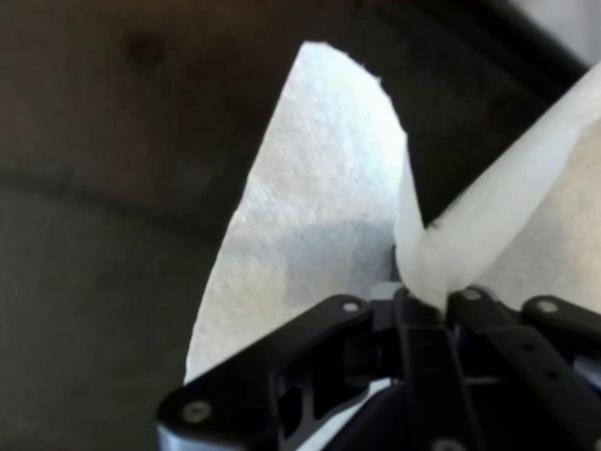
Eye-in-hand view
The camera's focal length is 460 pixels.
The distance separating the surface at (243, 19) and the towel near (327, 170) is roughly 2in.
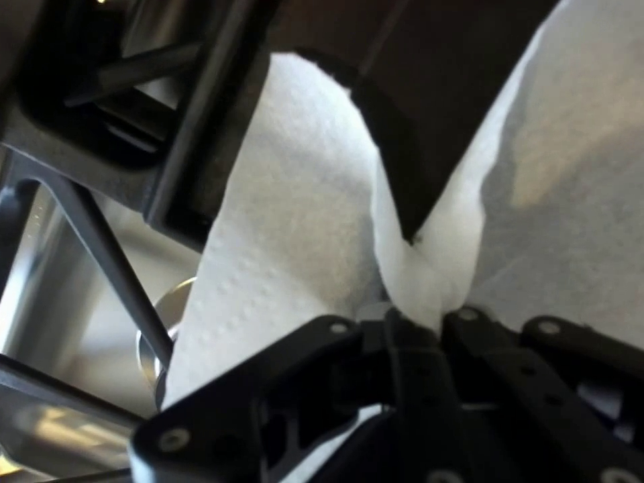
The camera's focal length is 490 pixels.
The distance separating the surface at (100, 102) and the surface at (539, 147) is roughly 6in.
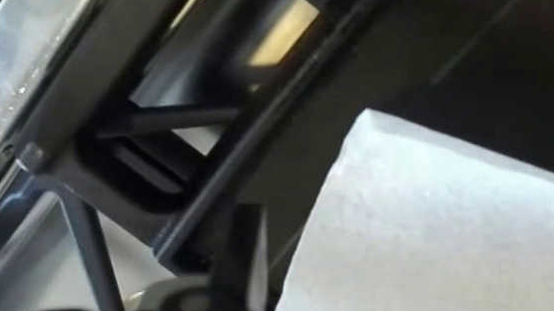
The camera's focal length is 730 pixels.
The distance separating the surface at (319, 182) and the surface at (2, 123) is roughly 5in.
